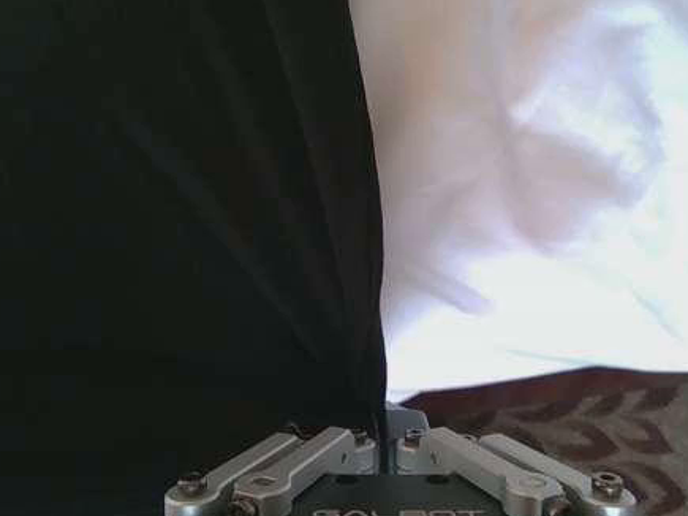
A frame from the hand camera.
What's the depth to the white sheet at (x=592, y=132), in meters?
roughly 0.26 meters

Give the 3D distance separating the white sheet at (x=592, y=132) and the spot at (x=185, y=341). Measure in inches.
roughly 8 inches

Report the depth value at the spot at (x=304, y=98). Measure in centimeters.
roughly 25 centimeters

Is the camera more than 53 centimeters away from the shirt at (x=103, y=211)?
no

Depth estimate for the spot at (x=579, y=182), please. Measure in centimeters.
roughly 26 centimeters

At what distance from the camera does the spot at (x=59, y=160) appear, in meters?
roughly 0.26 meters

